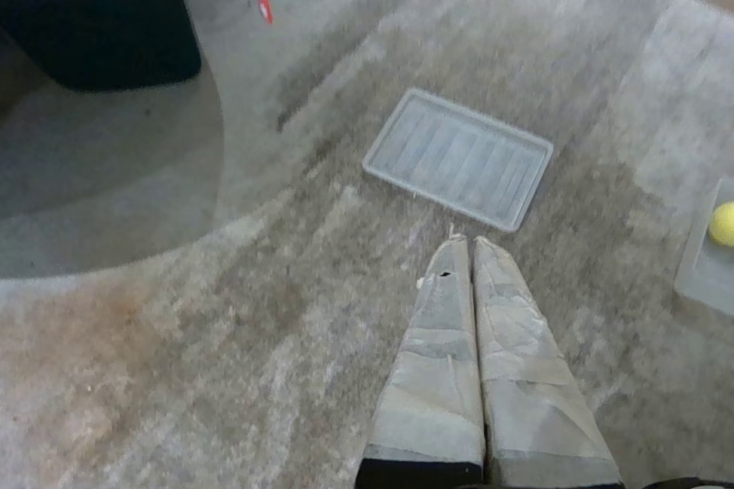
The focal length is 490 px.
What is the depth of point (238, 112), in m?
0.824
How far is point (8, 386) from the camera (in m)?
0.653
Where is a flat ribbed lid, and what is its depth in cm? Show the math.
Position in the image: (458, 159)
Opposite edges: (383, 125), (536, 190)
Size in the image = √((536 - 383)² + (190 - 125)²) = 166 px
Actual size ≈ 27.5 cm
Distance = focal length × actual size / size in the image = 490 × 27.5 / 166 = 81.2 cm
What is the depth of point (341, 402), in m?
0.660
